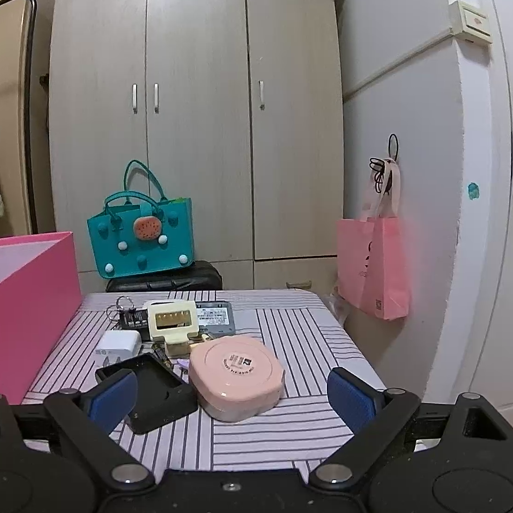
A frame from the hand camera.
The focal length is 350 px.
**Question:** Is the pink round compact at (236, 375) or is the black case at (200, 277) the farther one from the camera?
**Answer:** the black case

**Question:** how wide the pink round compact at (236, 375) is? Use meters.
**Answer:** about 0.074 meters

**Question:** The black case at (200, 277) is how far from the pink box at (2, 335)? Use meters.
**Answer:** about 0.815 meters

